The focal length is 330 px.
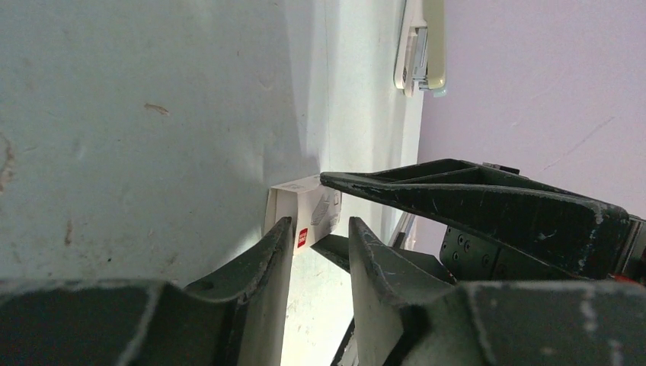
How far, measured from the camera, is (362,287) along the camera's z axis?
0.303 ft

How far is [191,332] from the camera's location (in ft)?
0.142

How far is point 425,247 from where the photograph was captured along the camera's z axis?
77.4 cm

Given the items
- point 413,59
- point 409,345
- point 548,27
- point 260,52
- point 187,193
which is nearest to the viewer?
point 409,345

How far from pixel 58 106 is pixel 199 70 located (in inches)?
1.66

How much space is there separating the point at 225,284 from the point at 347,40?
0.183 m

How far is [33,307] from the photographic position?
3.3cm

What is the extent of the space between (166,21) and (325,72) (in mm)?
111

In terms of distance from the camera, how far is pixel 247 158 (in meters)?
0.130

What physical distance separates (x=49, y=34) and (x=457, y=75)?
2.136 feet

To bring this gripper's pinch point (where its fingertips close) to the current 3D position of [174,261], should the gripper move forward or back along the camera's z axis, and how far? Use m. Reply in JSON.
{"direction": "back", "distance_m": 0.046}

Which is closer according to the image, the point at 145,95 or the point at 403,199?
the point at 145,95

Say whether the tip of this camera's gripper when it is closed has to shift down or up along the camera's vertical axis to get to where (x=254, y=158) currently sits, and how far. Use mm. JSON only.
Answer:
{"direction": "up", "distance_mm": 28}

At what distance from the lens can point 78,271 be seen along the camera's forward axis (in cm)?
7.6

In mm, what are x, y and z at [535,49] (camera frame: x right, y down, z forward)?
(360, -230, 553)

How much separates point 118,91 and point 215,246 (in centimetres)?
6.3

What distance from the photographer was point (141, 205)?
0.291ft

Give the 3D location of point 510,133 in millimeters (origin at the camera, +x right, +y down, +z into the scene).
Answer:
(350, -95, 617)

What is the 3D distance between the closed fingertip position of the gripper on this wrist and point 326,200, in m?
0.025

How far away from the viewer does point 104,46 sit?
74mm

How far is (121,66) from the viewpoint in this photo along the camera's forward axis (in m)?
0.078

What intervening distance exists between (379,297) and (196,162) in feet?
0.236

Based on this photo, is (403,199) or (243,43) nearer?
(243,43)

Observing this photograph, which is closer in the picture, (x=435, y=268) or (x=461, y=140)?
(x=435, y=268)

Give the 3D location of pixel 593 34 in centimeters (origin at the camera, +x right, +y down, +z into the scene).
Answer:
(42.8, -23.8, 51.9)

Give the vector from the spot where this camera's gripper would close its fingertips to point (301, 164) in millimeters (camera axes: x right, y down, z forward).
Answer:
(-10, -28, 26)

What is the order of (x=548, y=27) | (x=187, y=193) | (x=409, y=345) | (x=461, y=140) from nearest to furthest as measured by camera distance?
(x=409, y=345)
(x=187, y=193)
(x=548, y=27)
(x=461, y=140)
